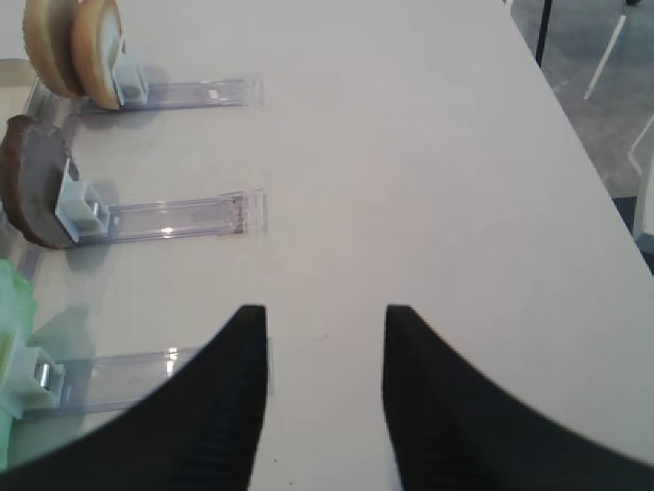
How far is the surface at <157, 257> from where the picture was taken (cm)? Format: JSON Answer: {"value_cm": 33.6}
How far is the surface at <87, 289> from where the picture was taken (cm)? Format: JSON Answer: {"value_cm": 32.1}
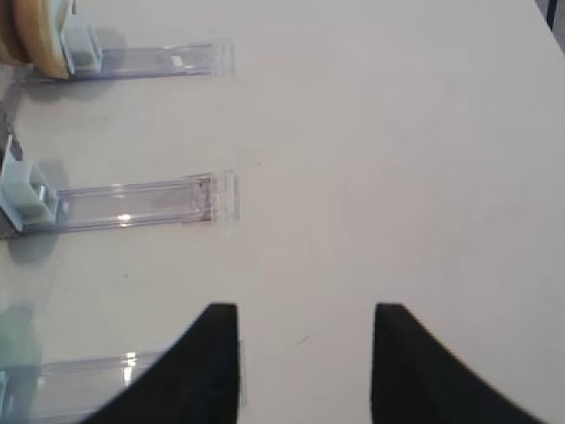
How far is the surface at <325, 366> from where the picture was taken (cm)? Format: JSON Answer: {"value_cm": 29.6}
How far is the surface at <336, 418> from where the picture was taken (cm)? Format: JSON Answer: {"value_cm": 28.1}
